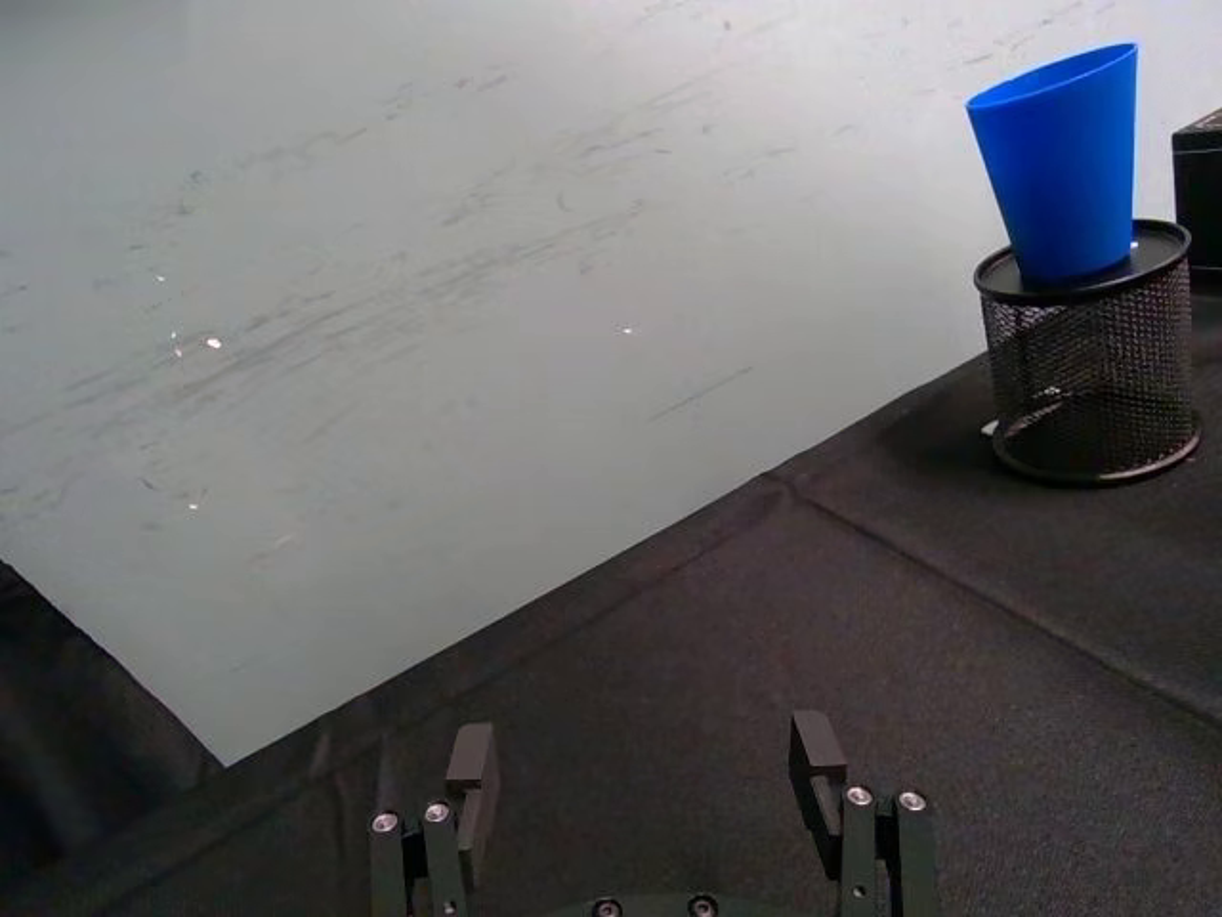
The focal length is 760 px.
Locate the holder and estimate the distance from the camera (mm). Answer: (1089, 362), 327 mm
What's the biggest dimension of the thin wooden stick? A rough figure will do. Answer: thin wooden stick not visible
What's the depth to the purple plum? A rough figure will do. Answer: not in frame
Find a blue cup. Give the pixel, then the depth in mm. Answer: (1060, 161), 302 mm
